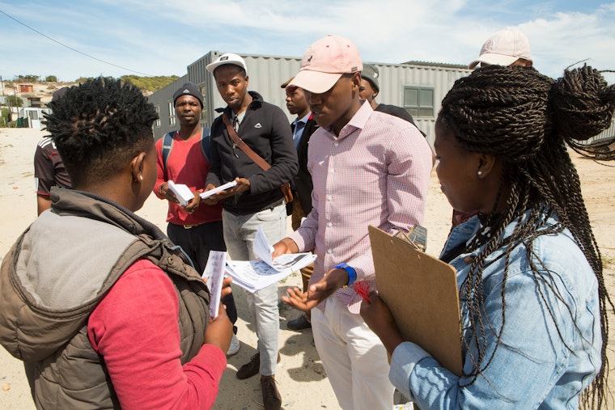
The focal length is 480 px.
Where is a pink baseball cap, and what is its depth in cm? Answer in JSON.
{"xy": [327, 64], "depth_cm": 135.0}
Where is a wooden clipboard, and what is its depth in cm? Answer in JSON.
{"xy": [419, 296], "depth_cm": 92.8}
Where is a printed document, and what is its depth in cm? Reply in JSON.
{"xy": [265, 265], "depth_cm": 138.1}
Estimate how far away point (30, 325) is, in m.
0.82
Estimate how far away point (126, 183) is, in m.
0.99
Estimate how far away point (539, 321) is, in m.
0.78
